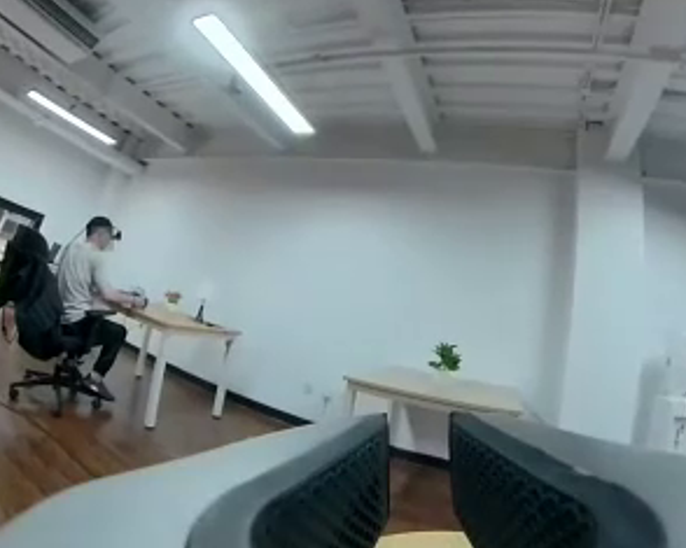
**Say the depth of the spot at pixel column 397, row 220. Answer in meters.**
Roughly 3.003 m.

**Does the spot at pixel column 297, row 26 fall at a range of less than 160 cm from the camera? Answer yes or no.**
No.

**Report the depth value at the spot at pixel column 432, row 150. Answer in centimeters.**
Roughly 287.7 cm.

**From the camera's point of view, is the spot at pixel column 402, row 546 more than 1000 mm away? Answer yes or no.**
No.

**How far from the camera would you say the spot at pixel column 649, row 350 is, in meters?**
Roughly 1.988 m.

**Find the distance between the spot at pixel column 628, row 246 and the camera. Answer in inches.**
Roughly 79.2 in.

